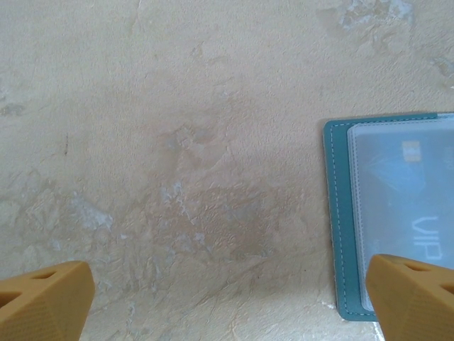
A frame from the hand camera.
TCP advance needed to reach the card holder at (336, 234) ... 1.9 in
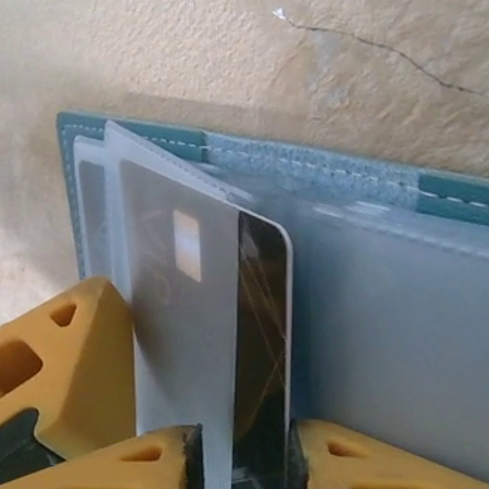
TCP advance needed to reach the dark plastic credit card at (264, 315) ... 0.2 in
